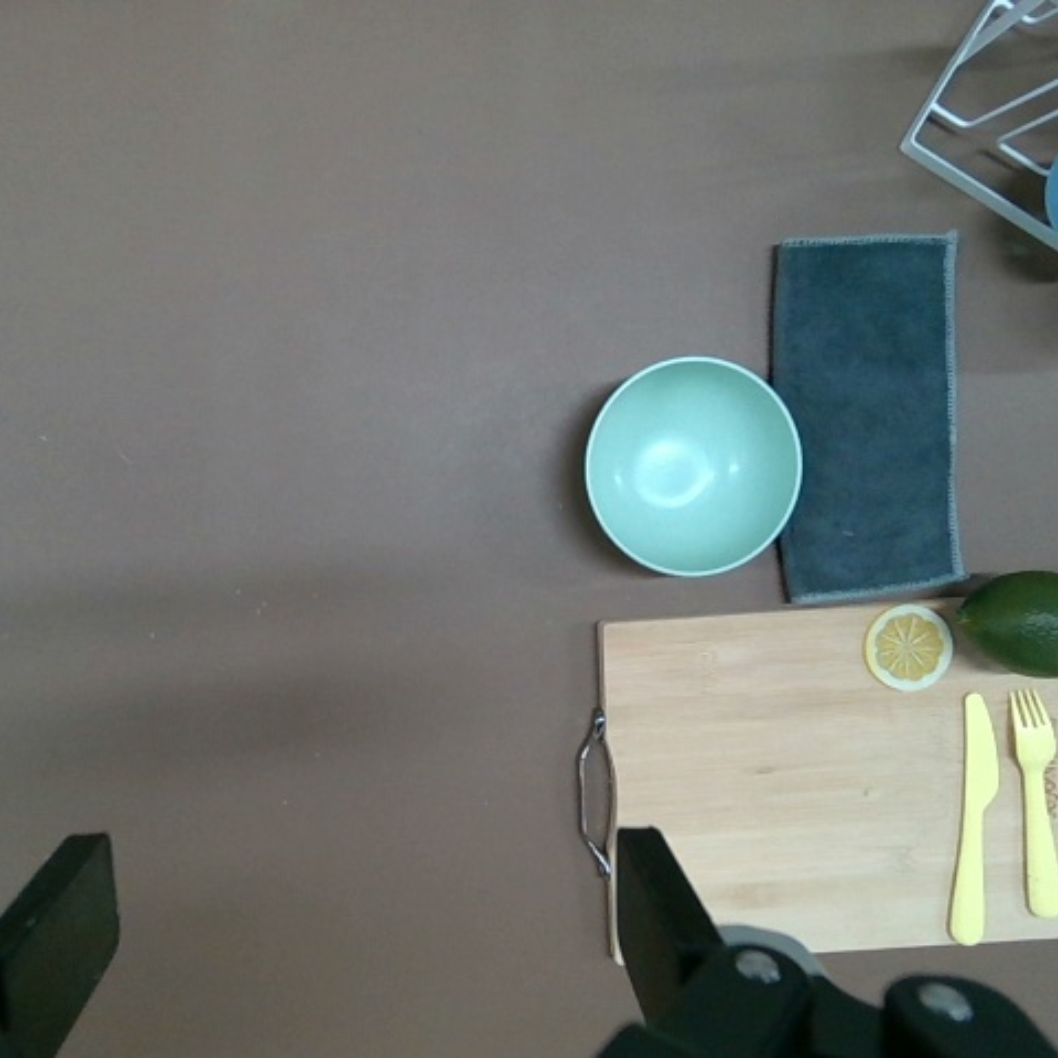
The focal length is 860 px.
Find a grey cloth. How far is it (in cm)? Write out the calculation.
Position in the image: (862, 307)
Edges: (862, 239), (871, 596)
Size in the image = √((871 − 862)² + (596 − 239)²) = 357 px
True size ≈ 23.7 cm
Depth = focal length × true size ÷ size in the image = 860 × 23.7 ÷ 357 = 57.1 cm
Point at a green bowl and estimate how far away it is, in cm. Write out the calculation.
Position in the image: (695, 446)
Edges: (694, 358), (694, 576)
Size in the image = 576 − 358 = 218 px
True size ≈ 13.5 cm
Depth = focal length × true size ÷ size in the image = 860 × 13.5 ÷ 218 = 53.3 cm
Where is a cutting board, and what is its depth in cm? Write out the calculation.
Position in the image: (799, 783)
Edges: (840, 606), (855, 948)
Size in the image = √((855 − 840)² + (948 − 606)²) = 342 px
True size ≈ 23.5 cm
Depth = focal length × true size ÷ size in the image = 860 × 23.5 ÷ 342 = 59.1 cm
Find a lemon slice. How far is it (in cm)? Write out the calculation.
Position in the image: (907, 640)
Edges: (865, 648), (951, 648)
Size in the image = 951 − 865 = 86 px
True size ≈ 5.8 cm
Depth = focal length × true size ÷ size in the image = 860 × 5.8 ÷ 86 = 58.0 cm
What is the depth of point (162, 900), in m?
0.58
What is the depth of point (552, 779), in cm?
57.9
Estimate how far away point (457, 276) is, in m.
0.56
